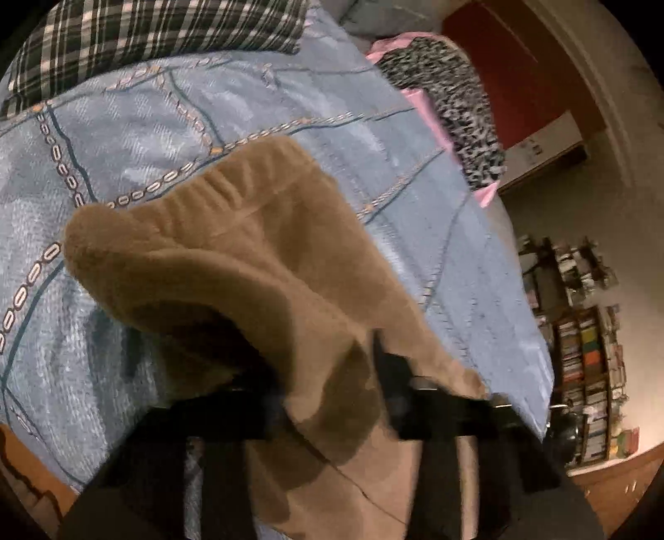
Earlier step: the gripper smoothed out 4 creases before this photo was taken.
<question>Camera-to-spot at pixel (428,293) range (centimetres)? Reply in plain English.</question>
<answer>It's roughly 31.0 cm from the lens.</answer>
<question>What's the range from the camera to the spot at pixel (416,129) (centimetres)? Reply in plain English.</question>
<answer>47.9 cm from the camera.</answer>
<question>Report the depth value at the point at (461,104). Answer in centimetres. Reply in plain English.</question>
<answer>71.6 cm or so.</answer>
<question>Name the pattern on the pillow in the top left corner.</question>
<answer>Black and white plaid</answer>
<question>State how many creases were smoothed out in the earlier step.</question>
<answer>4 creases</answer>
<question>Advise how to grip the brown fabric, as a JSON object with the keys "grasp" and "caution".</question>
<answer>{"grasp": "pinch a raised fold between the fingers", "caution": "avoid catching the bedding underneath"}</answer>
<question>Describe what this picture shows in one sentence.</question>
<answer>A dark gripper reaches over a rumpled brown cloth lying on a blue denim-look bedspread, with pillows at the far side and a full bookshelf in the background.</answer>
